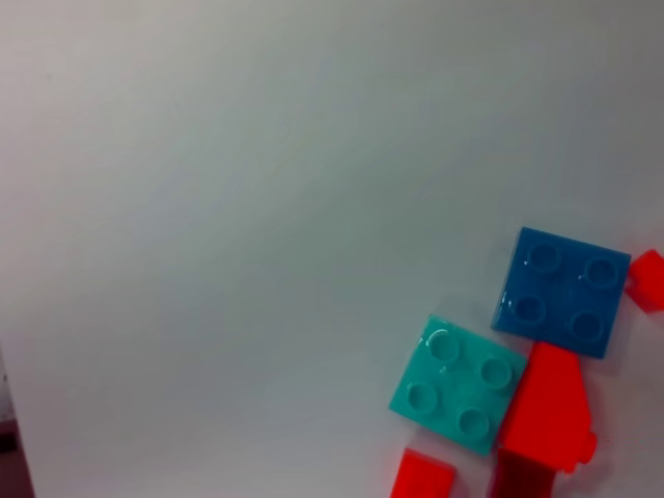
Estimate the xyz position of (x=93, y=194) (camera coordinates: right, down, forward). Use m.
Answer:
(-0.085, -0.020, 0.220)

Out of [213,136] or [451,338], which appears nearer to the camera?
[451,338]

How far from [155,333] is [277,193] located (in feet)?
0.202

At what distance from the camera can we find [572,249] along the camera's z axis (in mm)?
181

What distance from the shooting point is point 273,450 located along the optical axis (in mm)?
198

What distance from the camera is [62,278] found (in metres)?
0.217

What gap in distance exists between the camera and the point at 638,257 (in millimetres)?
189

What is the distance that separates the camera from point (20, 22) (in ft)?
0.769

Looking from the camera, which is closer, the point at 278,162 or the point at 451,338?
the point at 451,338

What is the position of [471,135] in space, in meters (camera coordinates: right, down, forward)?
(0.043, -0.038, 0.203)

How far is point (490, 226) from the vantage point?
0.647 ft

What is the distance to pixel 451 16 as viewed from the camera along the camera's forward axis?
21.0cm

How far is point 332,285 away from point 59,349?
3.75 inches

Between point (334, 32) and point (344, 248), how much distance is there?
0.075 m

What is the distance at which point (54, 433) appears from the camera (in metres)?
0.210

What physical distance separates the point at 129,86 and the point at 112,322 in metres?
0.083

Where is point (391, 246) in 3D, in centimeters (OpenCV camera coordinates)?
(1.7, -0.2, 20.1)

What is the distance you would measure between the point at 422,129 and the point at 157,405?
0.409 ft

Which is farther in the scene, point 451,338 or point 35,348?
point 35,348

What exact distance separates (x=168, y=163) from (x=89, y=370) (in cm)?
7.5

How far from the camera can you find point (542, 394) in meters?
0.174
